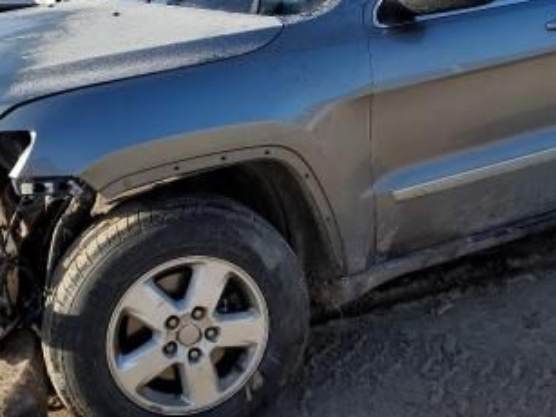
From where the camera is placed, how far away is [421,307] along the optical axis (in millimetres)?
4349

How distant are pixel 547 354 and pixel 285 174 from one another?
1.39 m

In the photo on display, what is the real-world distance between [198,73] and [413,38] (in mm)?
885

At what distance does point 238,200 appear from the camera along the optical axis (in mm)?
3536

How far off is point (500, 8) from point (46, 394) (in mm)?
2237

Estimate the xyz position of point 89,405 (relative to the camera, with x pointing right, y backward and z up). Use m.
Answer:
(-0.59, -3.05, -0.61)

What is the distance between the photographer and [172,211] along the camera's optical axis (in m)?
3.09

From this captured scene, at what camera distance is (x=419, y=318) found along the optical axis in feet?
13.9

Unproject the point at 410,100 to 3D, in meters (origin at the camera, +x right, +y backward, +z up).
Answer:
(0.48, -3.52, 0.40)

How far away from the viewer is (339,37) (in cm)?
336

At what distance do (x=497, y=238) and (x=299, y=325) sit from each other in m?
1.09

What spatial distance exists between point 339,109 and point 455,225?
2.65ft

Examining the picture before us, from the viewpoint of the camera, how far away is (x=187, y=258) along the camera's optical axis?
309 centimetres

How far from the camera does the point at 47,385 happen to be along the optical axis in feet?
11.0

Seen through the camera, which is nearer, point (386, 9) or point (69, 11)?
point (386, 9)

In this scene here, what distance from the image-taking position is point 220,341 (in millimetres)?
3199

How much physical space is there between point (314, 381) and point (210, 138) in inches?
44.8

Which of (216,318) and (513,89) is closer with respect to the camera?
(216,318)

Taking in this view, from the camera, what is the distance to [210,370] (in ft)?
10.5

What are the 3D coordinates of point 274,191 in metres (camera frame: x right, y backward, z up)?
(-0.01, -3.43, 0.06)

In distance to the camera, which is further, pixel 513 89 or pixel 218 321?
pixel 513 89
